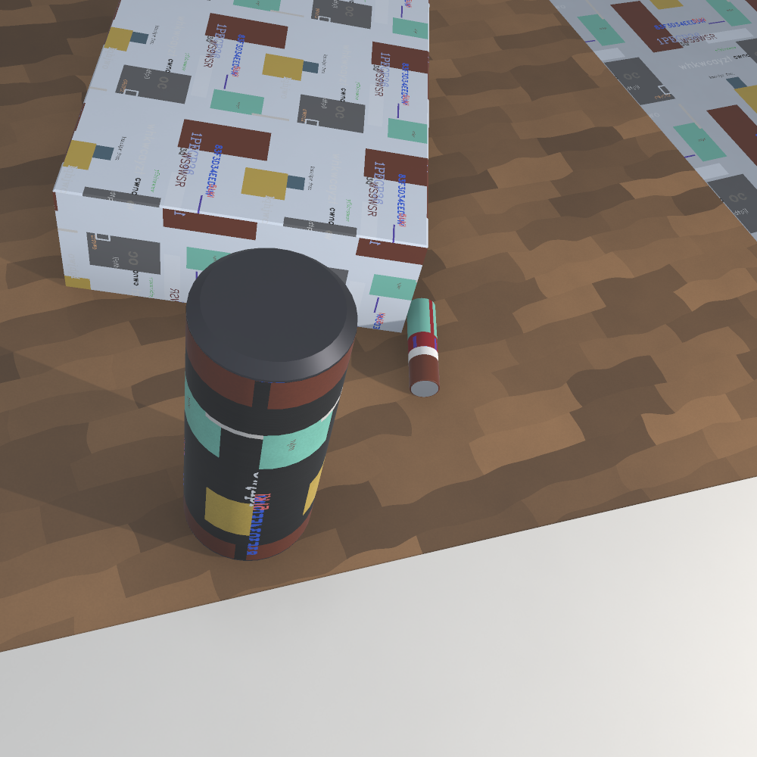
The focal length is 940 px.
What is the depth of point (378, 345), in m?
0.456
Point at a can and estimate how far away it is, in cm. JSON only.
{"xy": [261, 396], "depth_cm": 28.1}
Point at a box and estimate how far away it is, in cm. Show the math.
Pixel: (253, 147)
Edge pixels: (62, 163), (428, 166)
Size in the image = √((428 − 62)² + (166 − 163)²) = 366 px
Real size ≈ 16.5 cm
Depth = focal length × real size ÷ size in the image = 940 × 16.5 ÷ 366 = 42.4 cm
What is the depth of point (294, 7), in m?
0.499
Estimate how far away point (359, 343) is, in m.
0.455
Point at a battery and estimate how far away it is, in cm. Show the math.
Pixel: (422, 348)
Edge pixels: (408, 348), (437, 347)
Size in the image = √((437 − 408)² + (348 − 347)²) = 29 px
Real size ≈ 1.4 cm
Depth = focal length × real size ÷ size in the image = 940 × 1.4 ÷ 29 = 45.4 cm
